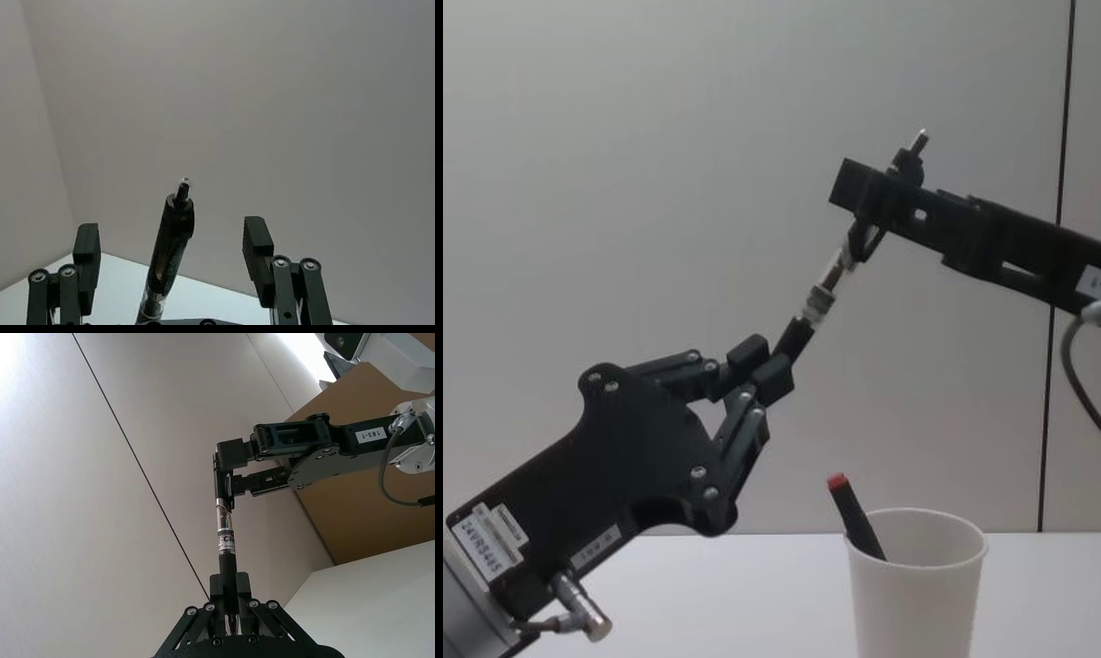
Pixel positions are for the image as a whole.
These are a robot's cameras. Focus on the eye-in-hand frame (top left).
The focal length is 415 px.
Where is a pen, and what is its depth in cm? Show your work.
Location: (169, 254)
Opposite edges: (153, 248), (182, 255)
Apparent span = sqrt((182 - 153)**2 + (255 - 248)**2) = 30 px
True span ~ 1.2 cm
Depth = focal length * true span / apparent span = 415 * 1.2 / 30 = 16.6 cm
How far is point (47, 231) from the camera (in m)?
0.95
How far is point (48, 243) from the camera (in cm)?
95.0
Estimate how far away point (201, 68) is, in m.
0.62
